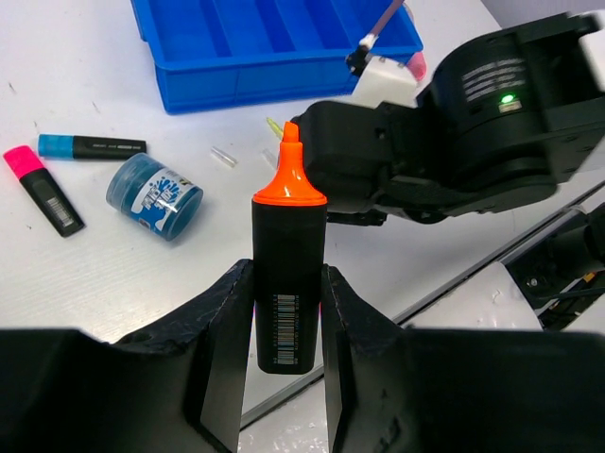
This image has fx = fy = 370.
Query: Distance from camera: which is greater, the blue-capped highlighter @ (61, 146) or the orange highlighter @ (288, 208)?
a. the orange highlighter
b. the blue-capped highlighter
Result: b
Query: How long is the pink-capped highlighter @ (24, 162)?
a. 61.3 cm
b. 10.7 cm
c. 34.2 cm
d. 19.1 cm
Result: b
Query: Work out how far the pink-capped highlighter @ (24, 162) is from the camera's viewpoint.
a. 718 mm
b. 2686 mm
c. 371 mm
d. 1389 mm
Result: c
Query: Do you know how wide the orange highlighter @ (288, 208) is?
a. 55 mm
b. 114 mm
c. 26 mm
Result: c
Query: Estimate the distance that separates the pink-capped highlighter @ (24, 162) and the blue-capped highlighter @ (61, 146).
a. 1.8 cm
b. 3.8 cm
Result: b
